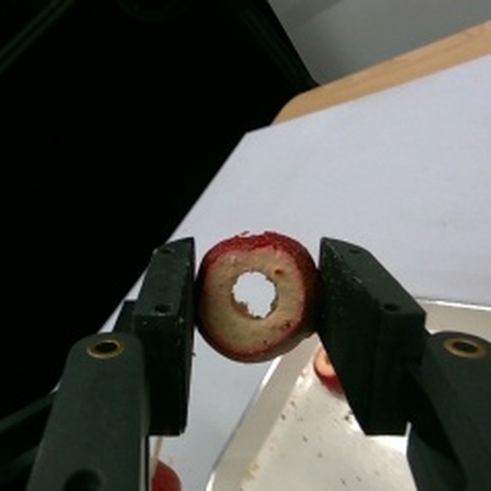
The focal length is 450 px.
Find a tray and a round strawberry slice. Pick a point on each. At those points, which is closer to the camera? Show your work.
Tray: pixel (300, 448), depth ≈ 23.8 cm
Round strawberry slice: pixel (250, 337), depth ≈ 8.2 cm
Compare the depths: 8.2 < 23.8
Closer to the camera: round strawberry slice
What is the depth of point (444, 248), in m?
0.260
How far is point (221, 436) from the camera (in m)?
0.290
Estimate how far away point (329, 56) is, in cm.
174.5
